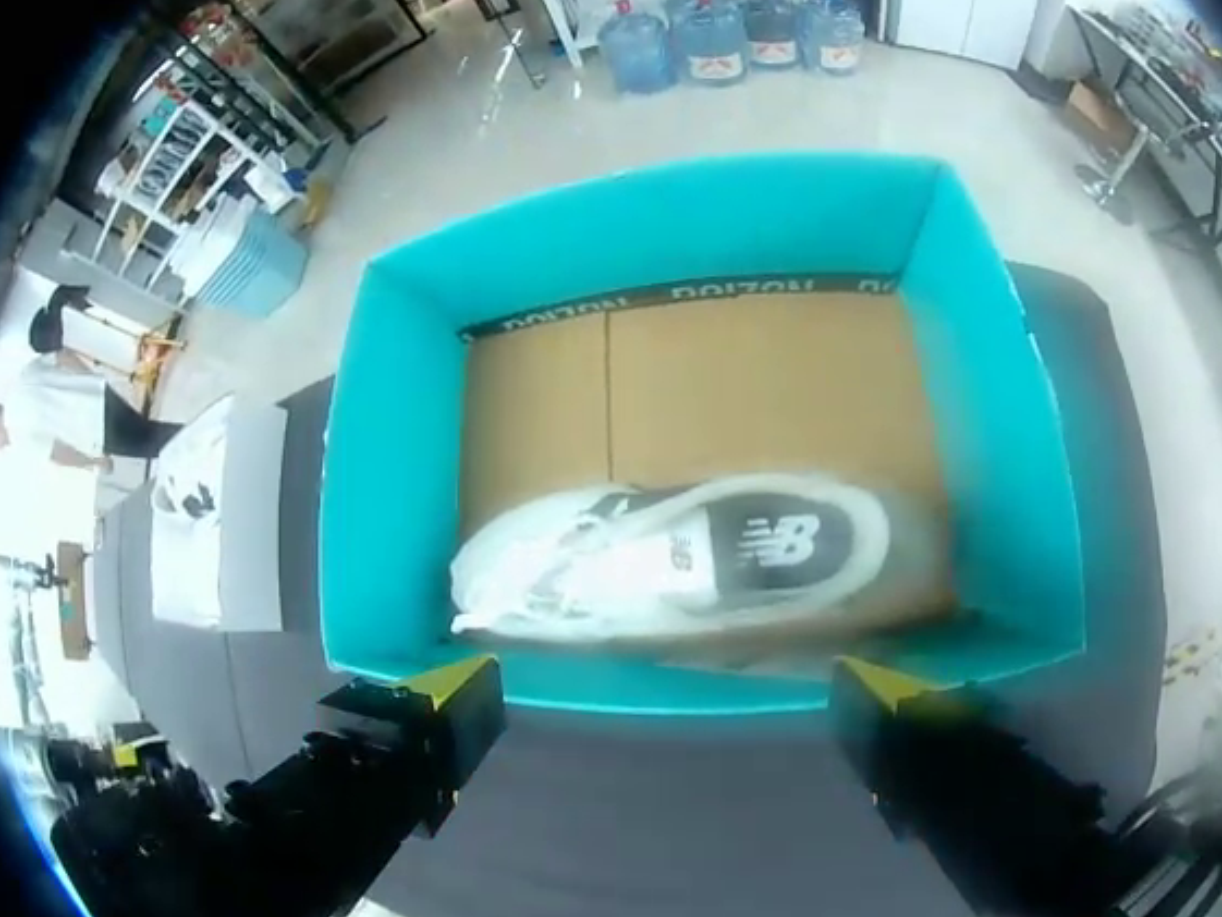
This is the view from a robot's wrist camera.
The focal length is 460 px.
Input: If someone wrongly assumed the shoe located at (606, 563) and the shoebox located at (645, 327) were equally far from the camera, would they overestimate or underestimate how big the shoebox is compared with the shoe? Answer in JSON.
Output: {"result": "underestimate"}
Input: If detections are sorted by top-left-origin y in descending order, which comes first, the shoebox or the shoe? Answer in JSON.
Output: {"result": "the shoe"}
